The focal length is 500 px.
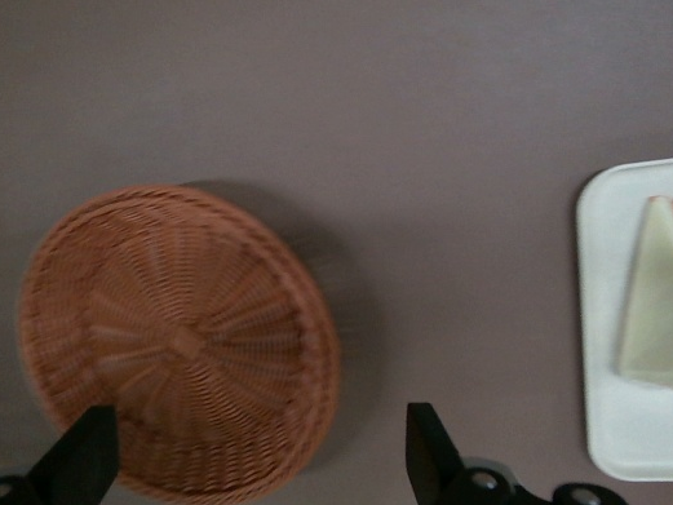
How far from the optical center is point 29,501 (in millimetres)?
99

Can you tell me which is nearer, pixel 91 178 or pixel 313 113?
pixel 313 113

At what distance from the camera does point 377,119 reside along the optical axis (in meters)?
0.400

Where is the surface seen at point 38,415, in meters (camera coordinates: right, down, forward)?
(-0.323, 0.176, 0.534)

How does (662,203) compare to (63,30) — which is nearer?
(662,203)

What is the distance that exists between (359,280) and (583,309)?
7.11 inches

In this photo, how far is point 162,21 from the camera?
408 mm

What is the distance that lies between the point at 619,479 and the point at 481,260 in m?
0.229

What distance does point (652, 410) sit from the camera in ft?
1.366

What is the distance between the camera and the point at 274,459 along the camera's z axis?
0.442 metres

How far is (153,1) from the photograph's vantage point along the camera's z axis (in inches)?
15.98

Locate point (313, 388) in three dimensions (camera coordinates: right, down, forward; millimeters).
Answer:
(-20, 115, 428)

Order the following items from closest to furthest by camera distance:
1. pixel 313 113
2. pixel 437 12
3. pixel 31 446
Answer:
pixel 437 12, pixel 313 113, pixel 31 446

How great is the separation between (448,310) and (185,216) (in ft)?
0.777

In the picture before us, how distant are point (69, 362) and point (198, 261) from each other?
0.167 meters

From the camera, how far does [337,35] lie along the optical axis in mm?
389

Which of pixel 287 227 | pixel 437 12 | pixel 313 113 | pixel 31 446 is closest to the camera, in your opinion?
pixel 437 12

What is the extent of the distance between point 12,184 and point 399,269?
377 millimetres

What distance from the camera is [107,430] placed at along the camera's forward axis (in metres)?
0.141

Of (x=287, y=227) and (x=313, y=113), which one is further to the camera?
(x=287, y=227)

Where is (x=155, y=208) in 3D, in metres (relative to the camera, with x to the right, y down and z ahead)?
(-0.149, -0.036, 0.408)

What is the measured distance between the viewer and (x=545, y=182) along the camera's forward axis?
0.391 metres

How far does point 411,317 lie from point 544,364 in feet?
0.385
